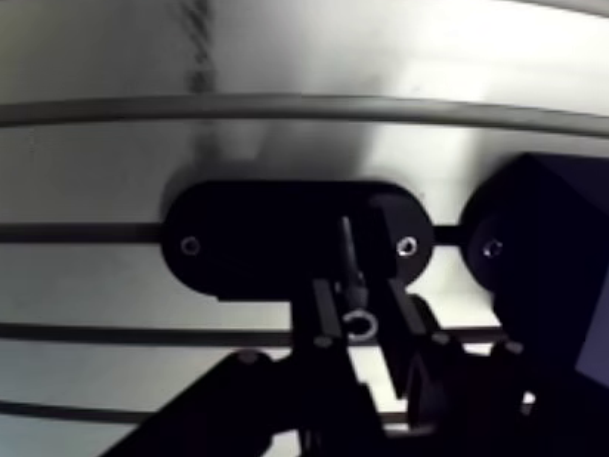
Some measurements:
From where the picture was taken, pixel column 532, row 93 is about 20.3 cm away.
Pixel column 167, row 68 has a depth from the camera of 19.0 cm.
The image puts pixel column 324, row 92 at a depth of 19.9 cm.
